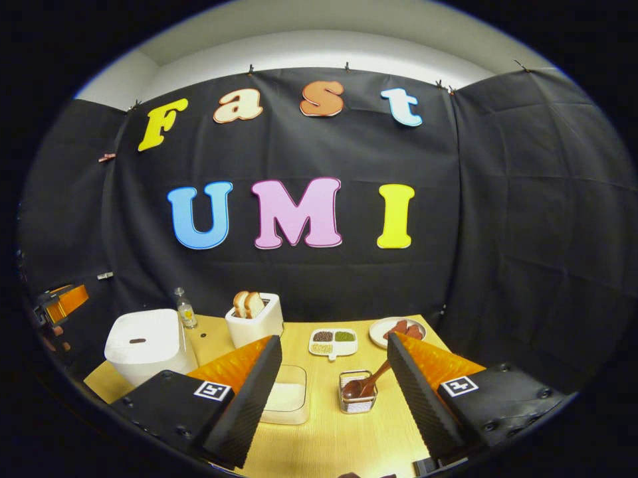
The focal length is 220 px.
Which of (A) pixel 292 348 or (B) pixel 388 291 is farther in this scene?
(B) pixel 388 291

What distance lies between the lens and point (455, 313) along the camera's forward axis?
2.800 feet

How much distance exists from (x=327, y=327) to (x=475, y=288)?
2.309ft

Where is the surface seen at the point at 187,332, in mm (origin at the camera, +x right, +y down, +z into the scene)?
(-532, 413, 646)

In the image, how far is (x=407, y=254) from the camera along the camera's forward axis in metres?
0.86

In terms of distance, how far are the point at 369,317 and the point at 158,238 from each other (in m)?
1.04

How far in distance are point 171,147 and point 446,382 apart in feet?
3.74

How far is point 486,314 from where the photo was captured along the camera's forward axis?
2.224 feet

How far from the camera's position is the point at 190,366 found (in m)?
0.35

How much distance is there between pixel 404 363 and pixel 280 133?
0.91 meters

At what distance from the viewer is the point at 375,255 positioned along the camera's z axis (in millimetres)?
856

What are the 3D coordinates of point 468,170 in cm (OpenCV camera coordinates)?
(72.2, -39.0, 79.9)

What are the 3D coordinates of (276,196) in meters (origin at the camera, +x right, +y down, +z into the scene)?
(-0.168, -0.189, 0.803)

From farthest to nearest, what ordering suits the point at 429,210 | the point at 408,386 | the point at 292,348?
the point at 429,210
the point at 292,348
the point at 408,386

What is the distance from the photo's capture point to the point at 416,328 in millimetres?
609

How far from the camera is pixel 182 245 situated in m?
0.80

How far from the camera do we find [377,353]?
1.804 feet

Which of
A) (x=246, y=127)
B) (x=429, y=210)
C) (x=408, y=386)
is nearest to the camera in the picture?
(x=408, y=386)

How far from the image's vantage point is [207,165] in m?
0.76

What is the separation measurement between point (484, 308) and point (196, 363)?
1.14 m

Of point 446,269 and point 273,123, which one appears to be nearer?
point 273,123

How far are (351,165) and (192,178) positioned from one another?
676mm
